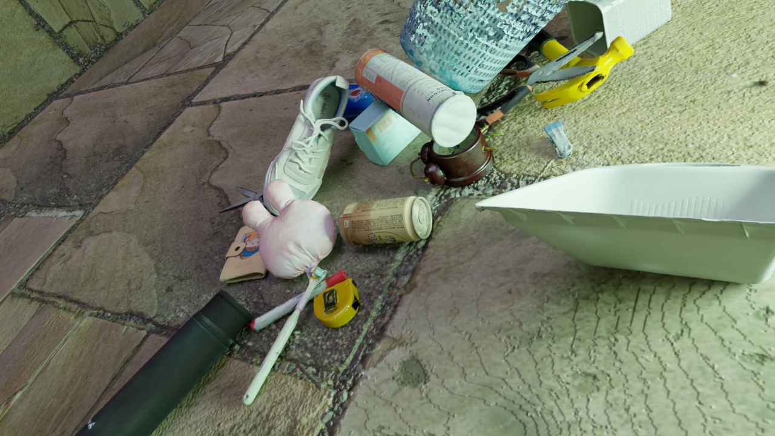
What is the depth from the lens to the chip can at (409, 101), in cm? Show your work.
Edges: (363, 54), (469, 134)
Actual span across the view ≈ 18.7 cm
Apparent span = √((469 - 363)² + (134 - 54)²) = 133 px
Focal length ≈ 560 px
Depth = focal length × actual span / apparent span = 560 × 18.7 / 133 = 78.7 cm
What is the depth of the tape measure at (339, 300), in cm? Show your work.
Edges: (315, 315), (358, 294)
Actual span across the view ≈ 6.1 cm
Apparent span = √((358 - 315)² + (315 - 294)²) = 48 px
Depth = focal length × actual span / apparent span = 560 × 6.1 / 48 = 71.2 cm
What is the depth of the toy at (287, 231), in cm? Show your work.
Edges: (265, 187), (327, 256)
Actual span across the view ≈ 13.4 cm
Apparent span = √((327 - 265)² + (256 - 187)²) = 93 px
Depth = focal length × actual span / apparent span = 560 × 13.4 / 93 = 80.7 cm
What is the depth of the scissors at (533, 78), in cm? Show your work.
Edges: (477, 109), (600, 38)
Actual span across the view ≈ 20.4 cm
Apparent span = √((600 - 477)² + (109 - 38)²) = 142 px
Depth = focal length × actual span / apparent span = 560 × 20.4 / 142 = 80.5 cm
